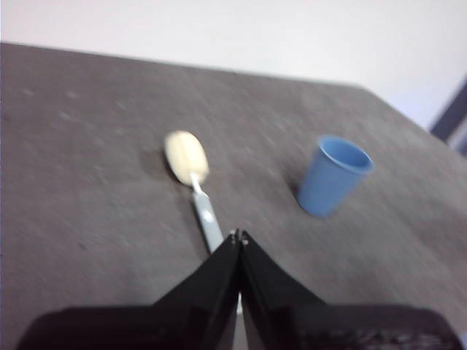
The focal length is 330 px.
Taking its longest dimension, the cup measures about 0.122 metres.
The real-world width of the cup is close to 0.070 metres.
